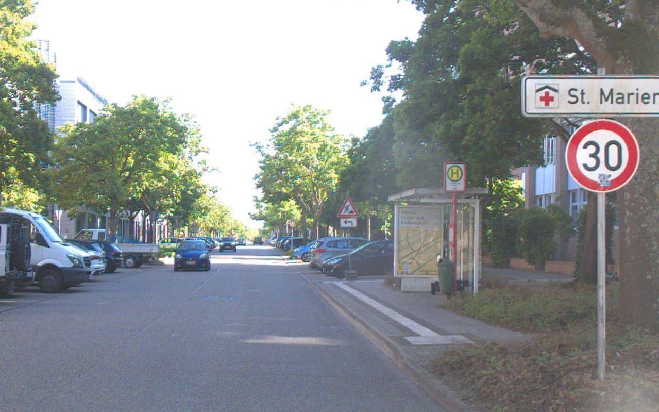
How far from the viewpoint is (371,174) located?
4294 cm

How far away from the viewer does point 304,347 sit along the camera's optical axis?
12.4m

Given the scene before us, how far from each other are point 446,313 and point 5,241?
10206 millimetres

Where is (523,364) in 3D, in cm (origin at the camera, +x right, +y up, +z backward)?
(175, -136, -757)

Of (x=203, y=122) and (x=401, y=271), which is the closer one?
(x=401, y=271)

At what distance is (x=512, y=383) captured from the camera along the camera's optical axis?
7434 millimetres

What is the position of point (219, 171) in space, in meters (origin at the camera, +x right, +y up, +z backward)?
(-9.75, 2.90, -73.45)

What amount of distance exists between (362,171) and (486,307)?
2897cm

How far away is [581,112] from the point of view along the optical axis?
7.20 meters

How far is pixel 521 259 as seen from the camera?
40.1 metres

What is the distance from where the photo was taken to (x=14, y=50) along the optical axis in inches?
1434

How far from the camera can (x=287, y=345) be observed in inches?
491

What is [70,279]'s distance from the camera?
2397 centimetres

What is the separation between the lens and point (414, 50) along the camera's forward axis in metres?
22.2

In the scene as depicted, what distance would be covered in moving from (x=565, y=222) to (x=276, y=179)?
35755mm

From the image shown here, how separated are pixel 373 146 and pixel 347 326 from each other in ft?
93.2

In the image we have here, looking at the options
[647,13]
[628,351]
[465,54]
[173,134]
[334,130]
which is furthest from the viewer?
[334,130]

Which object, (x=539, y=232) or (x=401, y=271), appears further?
(x=539, y=232)

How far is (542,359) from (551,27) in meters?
4.43

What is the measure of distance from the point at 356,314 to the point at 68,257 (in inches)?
429

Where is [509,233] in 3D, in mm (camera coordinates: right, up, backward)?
(8834, -1289, -41527)

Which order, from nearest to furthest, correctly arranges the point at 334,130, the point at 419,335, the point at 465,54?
the point at 419,335, the point at 465,54, the point at 334,130

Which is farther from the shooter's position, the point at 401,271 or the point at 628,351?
the point at 401,271
